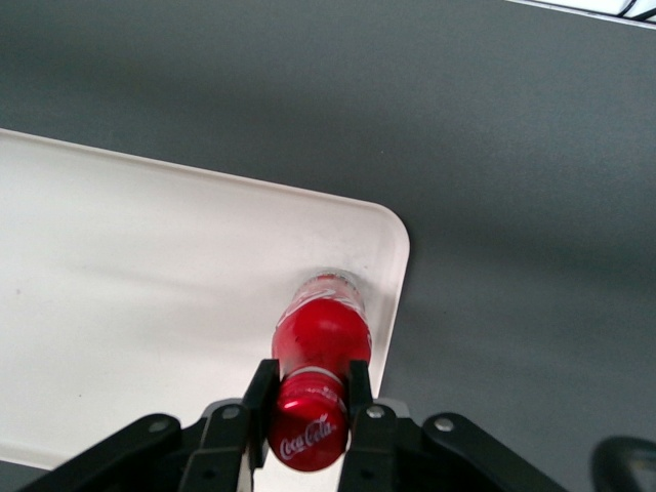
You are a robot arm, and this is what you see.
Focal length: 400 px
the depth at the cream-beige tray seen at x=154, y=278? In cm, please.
Around 32.3 centimeters.
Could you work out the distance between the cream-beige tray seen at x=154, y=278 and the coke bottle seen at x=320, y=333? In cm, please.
roughly 20.6 centimeters
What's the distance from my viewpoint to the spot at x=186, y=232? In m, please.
About 0.320 meters from the camera.
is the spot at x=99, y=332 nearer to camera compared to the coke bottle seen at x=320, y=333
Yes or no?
No
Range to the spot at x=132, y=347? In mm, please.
About 326 millimeters.
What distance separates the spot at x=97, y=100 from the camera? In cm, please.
It's roughly 31.6 centimeters from the lens.
